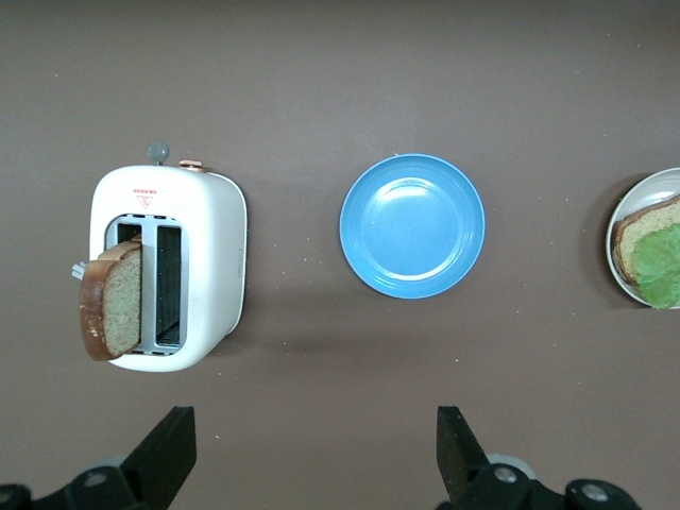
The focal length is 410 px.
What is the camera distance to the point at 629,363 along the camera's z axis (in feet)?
2.02

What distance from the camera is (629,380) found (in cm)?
61.9

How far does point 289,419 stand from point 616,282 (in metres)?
0.53

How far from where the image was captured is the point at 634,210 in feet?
1.90

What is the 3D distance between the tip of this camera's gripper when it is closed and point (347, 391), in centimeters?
47.3

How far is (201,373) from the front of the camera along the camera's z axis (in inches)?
24.07

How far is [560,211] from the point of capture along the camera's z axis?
23.06 inches

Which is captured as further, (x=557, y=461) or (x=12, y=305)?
(x=557, y=461)

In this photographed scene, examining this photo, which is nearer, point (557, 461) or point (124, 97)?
point (124, 97)

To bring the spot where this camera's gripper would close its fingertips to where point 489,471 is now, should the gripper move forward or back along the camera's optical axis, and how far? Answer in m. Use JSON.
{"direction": "back", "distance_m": 0.057}

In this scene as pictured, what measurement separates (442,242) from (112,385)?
0.53 m

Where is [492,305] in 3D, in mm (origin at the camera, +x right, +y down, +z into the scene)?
(218, 67, 603)

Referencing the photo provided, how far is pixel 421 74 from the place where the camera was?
560 millimetres

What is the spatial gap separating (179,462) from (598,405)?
67.7 cm

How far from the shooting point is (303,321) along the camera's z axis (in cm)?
60.2

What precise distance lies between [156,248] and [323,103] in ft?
0.97

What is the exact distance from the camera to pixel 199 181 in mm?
431

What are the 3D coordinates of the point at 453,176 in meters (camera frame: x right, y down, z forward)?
(0.148, -0.112, 0.558)

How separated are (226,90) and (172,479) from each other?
53.4 centimetres

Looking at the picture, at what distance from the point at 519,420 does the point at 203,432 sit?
482 millimetres

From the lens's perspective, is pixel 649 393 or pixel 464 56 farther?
pixel 649 393

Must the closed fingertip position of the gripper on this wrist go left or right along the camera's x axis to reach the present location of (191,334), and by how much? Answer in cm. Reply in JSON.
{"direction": "left", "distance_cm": 15.1}

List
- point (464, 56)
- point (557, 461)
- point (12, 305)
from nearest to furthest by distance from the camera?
point (464, 56), point (12, 305), point (557, 461)

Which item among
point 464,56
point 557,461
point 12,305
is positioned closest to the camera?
point 464,56

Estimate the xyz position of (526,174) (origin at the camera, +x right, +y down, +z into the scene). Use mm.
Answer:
(258, -120, 579)

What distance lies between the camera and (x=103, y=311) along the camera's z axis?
1.187ft

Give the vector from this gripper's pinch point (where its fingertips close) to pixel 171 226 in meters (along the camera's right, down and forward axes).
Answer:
(-0.169, -0.096, 0.263)
